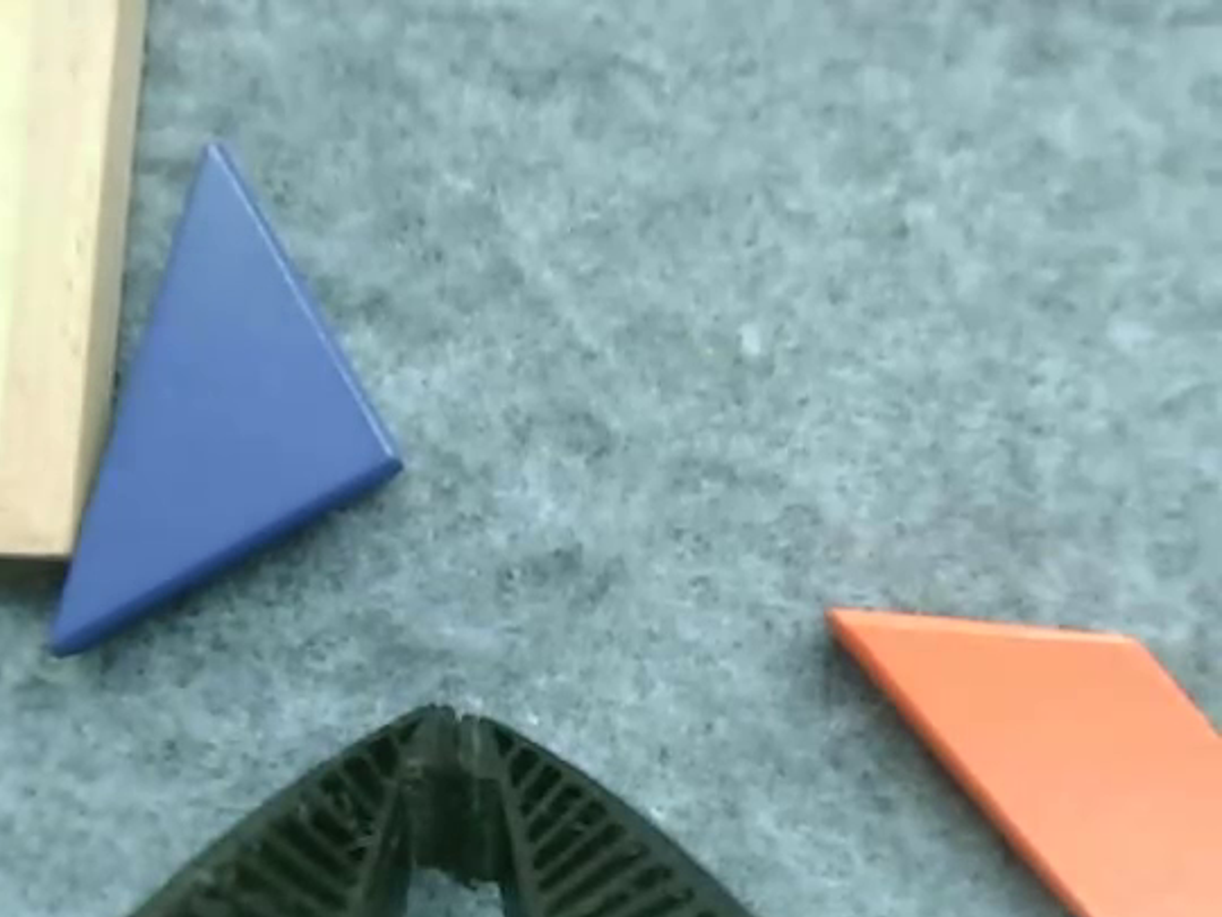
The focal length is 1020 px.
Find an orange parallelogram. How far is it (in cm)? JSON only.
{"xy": [1053, 759], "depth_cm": 12.1}
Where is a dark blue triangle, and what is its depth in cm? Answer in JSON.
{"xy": [216, 417], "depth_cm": 12.3}
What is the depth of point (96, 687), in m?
0.128
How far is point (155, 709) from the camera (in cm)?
12.8
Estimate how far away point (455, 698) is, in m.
0.129
